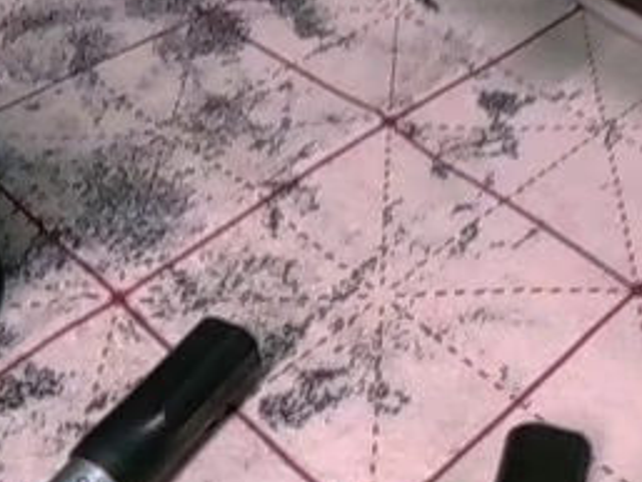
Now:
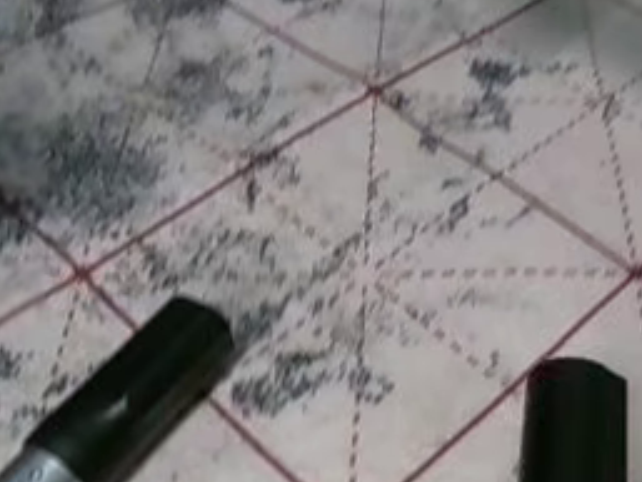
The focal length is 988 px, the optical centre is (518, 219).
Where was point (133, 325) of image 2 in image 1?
[167, 345]
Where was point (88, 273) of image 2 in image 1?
[124, 297]
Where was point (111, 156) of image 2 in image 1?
[142, 187]
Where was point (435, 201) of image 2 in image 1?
[447, 225]
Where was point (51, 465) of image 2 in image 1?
[95, 475]
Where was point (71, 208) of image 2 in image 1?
[107, 237]
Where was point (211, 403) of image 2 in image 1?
[240, 416]
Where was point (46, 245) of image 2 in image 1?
[84, 272]
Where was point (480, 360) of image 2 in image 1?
[491, 374]
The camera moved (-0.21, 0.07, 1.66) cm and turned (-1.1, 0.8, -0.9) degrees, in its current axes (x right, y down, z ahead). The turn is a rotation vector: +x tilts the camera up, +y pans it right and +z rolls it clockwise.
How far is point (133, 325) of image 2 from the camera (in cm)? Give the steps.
Match in image 1: (167, 345)
Lens distortion: small
With the camera's turn undone = (167, 345) rotated by (1.1, -0.8, 0.9) degrees = (150, 321)
Shift in x = 150 - 133 = 17 px
Pixels from centre = 150 - 518 = -368 px
Depth = (focal length * move right - pixels from centre * move ahead) / shift = (988 * (-0.21) - (-368) * 1.66) / 17 = (-207.48 - (-610.88)) / 17 = 403.4 / 17 = 23.7 cm
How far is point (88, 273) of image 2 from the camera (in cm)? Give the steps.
Match in image 1: (124, 297)
Lens distortion: small
With the camera's turn undone = (124, 297) rotated by (1.1, -0.8, 0.9) degrees = (107, 272)
Shift in x = 107 - 88 = 19 px
Pixels from centre = 107 - 518 = -411 px
Depth = (focal length * move right - pixels from centre * move ahead) / shift = (988 * (-0.21) - (-411) * 1.66) / 19 = (-207.48 - (-682.26)) / 19 = 474.78 / 19 = 25.0 cm
